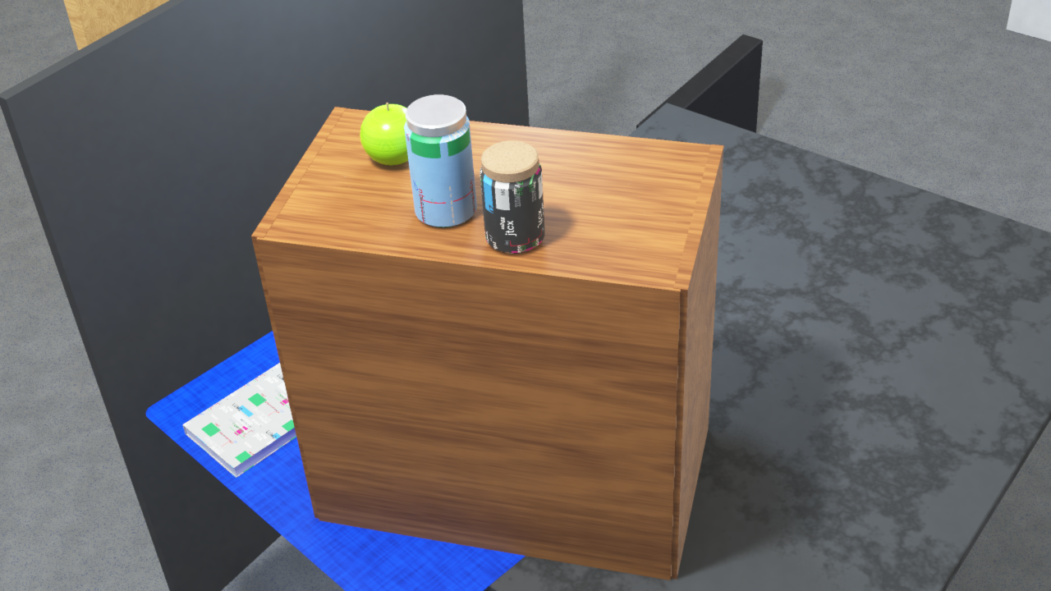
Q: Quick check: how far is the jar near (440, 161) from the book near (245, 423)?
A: I get 2.3 ft.
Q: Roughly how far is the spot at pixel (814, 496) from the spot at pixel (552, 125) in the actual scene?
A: Estimated: 7.0 ft.
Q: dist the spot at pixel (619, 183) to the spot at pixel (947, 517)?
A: About 2.2 ft apart.
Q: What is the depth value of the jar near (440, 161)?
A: 5.0 ft or so.
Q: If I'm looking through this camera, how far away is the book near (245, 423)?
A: Roughly 6.6 ft.
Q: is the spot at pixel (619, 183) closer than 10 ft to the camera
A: yes
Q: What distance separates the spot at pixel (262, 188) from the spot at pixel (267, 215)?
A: That's roughly 2.5 ft.
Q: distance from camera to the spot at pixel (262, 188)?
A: Looks like 7.7 ft.
